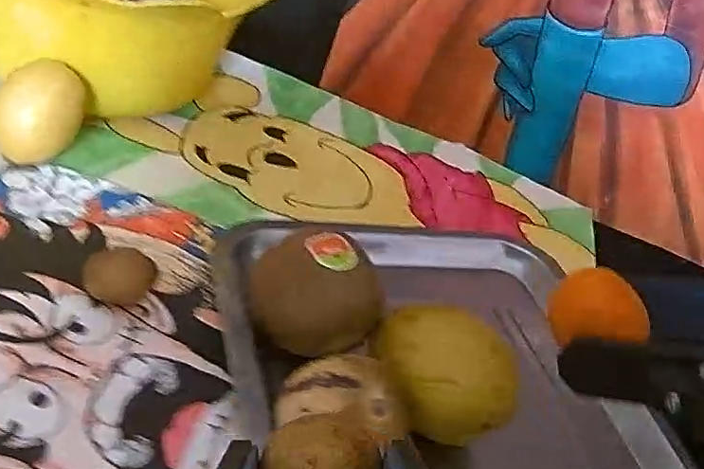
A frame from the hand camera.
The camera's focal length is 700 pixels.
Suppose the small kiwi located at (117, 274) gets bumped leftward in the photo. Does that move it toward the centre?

no

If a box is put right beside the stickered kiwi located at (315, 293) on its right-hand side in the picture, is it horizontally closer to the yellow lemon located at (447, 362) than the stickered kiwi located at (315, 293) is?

yes

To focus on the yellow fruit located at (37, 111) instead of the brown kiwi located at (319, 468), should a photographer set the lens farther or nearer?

farther

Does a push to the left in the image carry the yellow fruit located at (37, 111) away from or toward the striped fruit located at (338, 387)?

away from

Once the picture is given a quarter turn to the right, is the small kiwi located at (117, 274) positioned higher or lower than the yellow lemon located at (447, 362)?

higher

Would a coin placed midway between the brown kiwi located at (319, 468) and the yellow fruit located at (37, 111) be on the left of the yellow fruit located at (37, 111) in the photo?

no

